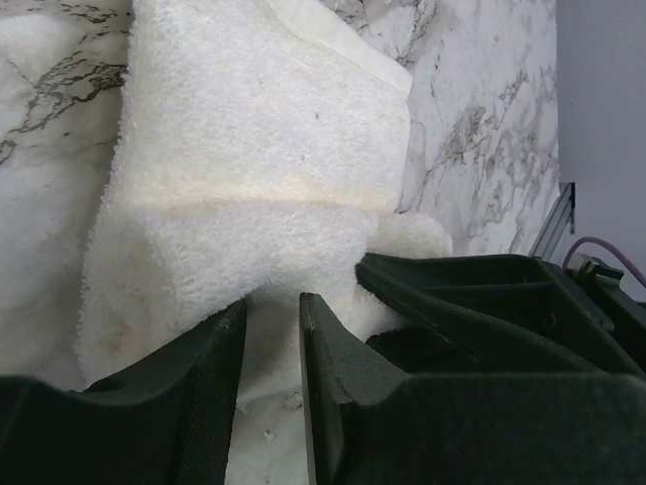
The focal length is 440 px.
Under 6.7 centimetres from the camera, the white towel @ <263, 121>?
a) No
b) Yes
a) No
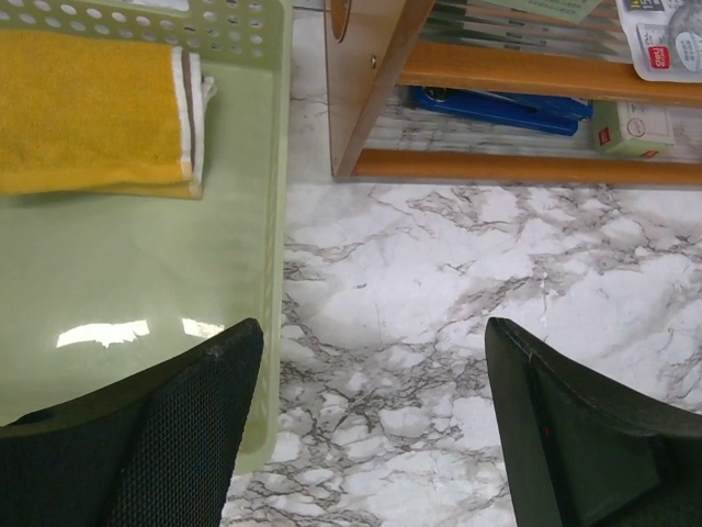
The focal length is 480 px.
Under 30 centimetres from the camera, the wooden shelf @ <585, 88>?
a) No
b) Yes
b) Yes
